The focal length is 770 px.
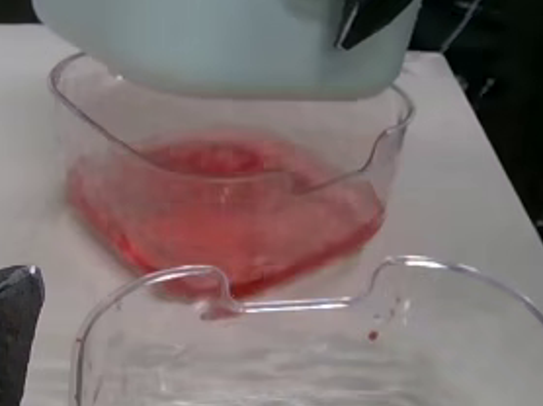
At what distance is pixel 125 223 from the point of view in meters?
0.355

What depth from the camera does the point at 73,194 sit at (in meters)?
0.399

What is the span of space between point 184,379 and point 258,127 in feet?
0.663

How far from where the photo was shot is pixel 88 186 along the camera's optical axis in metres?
0.372

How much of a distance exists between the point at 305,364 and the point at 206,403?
0.155 feet

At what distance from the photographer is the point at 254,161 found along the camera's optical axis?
447 mm

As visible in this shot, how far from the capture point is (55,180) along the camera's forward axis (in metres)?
0.433

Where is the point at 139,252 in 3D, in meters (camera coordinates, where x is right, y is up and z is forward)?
(-0.061, -0.024, 0.356)

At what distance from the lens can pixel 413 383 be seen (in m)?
0.321

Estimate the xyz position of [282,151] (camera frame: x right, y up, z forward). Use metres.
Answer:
(0.006, 0.030, 0.455)

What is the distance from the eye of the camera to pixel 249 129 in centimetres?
46.9

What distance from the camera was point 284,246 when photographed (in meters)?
0.357

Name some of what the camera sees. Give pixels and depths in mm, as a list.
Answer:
- colander (194,10): 274 mm

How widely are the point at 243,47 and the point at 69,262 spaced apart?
0.148 m
